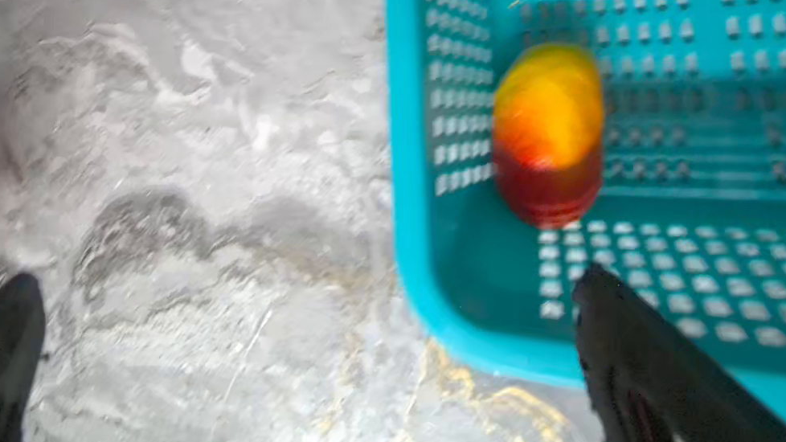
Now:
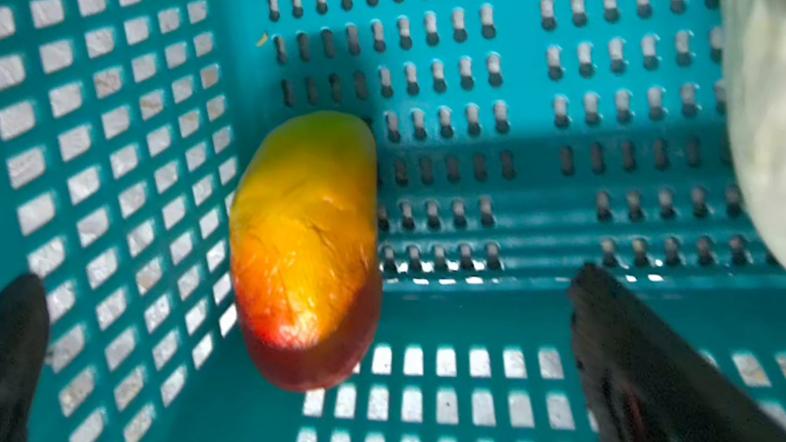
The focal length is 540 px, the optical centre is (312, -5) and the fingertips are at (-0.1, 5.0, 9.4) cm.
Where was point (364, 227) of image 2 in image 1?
[599, 103]
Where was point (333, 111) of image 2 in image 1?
[569, 44]
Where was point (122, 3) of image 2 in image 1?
out of view
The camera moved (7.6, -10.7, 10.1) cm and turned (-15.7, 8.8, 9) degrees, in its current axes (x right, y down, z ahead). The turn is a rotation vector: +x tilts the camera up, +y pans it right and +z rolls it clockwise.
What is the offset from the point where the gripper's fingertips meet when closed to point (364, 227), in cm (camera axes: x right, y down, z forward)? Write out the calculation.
Same point in image 1: (599, 103)
Lens distortion: small
With the camera's turn undone = (599, 103) rotated by (15.7, -8.8, -9) degrees = (500, -85)
Shift in y = -85 - 227 = -312 px
Pixels from centre = -85 - (-5) = -80 px
Depth = (focal length · move down - pixels from centre · move ahead) / shift = (540 · (-10.7) - (-80) · 10.1) / (-312) = (-5778 - (-808)) / (-312) = -4970 / (-312) = 15.9 cm
Right of the camera ≈ 1.5 cm
Down from the camera ≈ 6.4 cm
From the fingertips = (right, down, depth) - fingertips = (1.5, 6.4, 15.9) - (-0.1, 5.0, 9.4) = (1.6, 1.4, 6.5) cm
Is that point where the fingertips would close? no
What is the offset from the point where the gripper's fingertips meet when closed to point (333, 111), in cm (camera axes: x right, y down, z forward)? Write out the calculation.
Same point in image 1: (569, 44)
Lens distortion: small
With the camera's turn undone = (569, 44) rotated by (15.7, -8.8, -9) degrees = (471, -137)
Shift in y = -137 - 111 = -248 px
Pixels from centre = -137 - (-5) = -132 px
Depth = (focal length · move down - pixels from centre · move ahead) / shift = (540 · (-10.7) - (-132) · 10.1) / (-248) = (-5778 - (-1333.2)) / (-248) = -4444.8 / (-248) = 17.9 cm
Right of the camera ≈ 0.7 cm
Down from the camera ≈ 3.6 cm
From the fingertips = (right, down, depth) - fingertips = (0.7, 3.6, 17.9) - (-0.1, 5.0, 9.4) = (0.8, -1.4, 8.5) cm
Is that point where the fingertips would close? no
